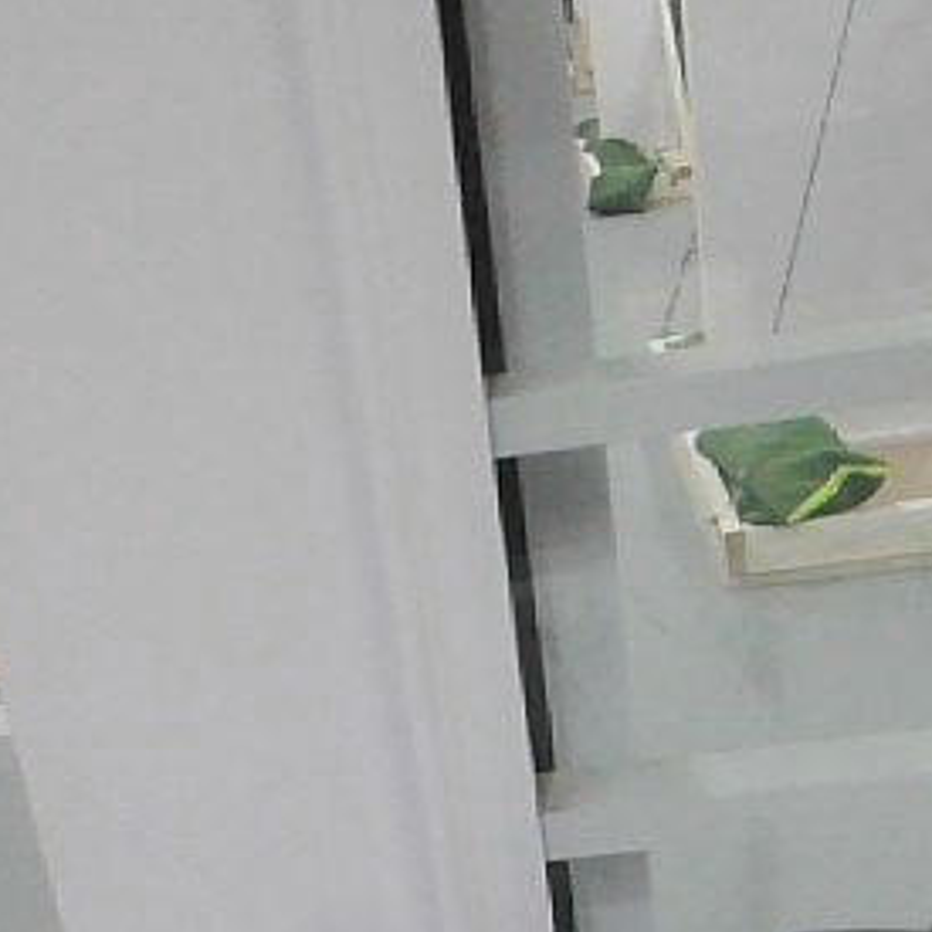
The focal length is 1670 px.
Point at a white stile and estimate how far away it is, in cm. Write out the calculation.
Pixel: (252, 733)
Edges: (11, 719), (512, 654)
Apparent size = √((512 - 11)² + (719 - 654)²) = 505 px
Real size ≈ 7.9 cm
Depth = focal length · real size / apparent size = 1670 · 7.9 / 505 = 26.1 cm
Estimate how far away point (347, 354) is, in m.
0.237
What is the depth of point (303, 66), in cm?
21.9
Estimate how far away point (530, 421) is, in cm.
27.5
